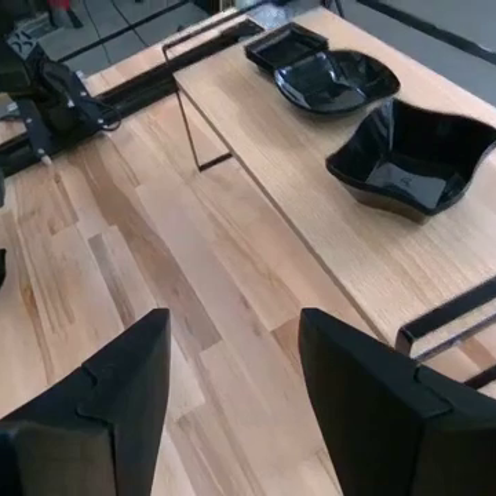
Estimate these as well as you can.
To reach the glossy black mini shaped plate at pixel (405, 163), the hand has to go right.
